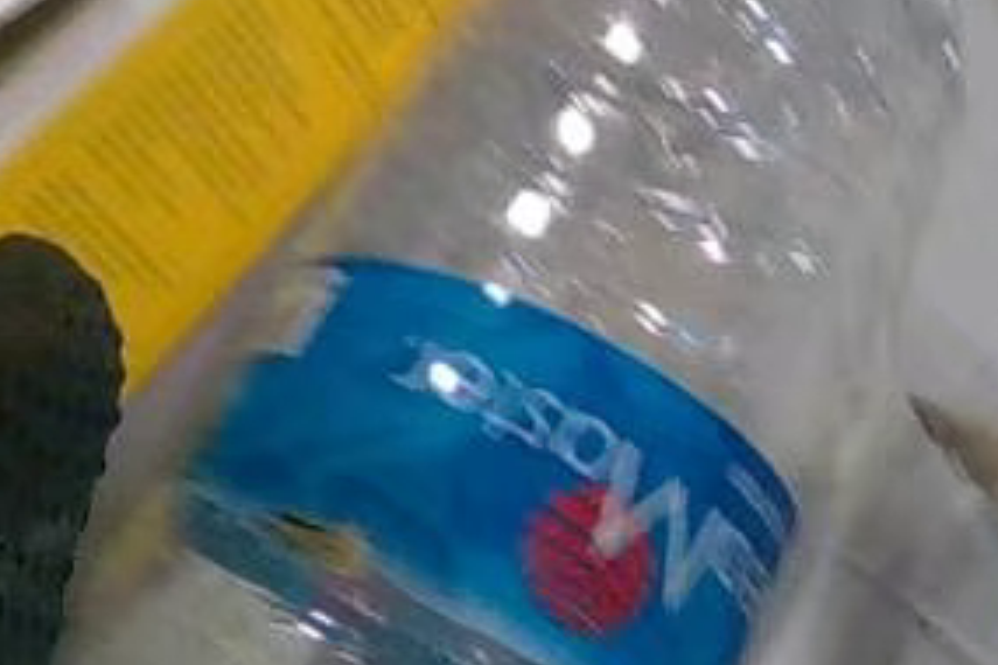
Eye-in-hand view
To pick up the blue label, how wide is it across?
About 23 mm across.

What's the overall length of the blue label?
Roughly 40 mm.

